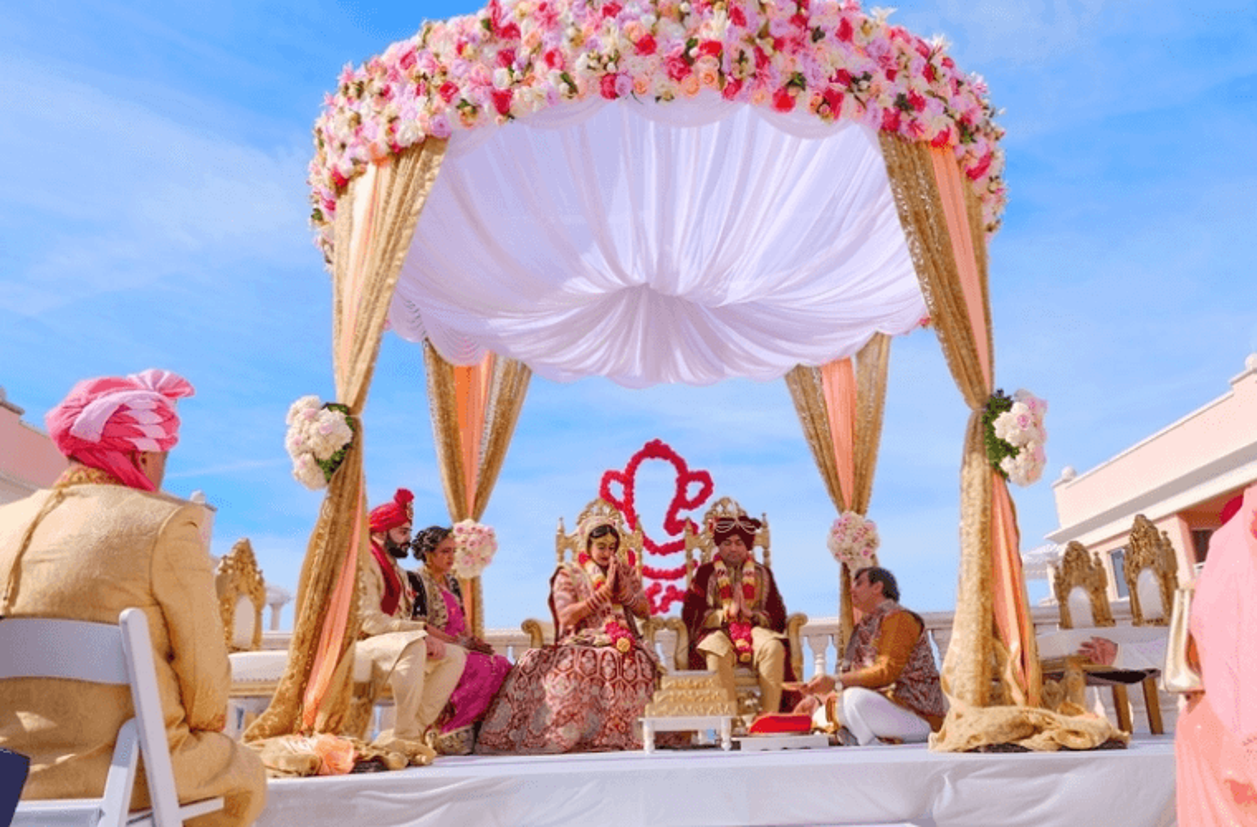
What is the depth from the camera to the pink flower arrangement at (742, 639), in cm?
619.5
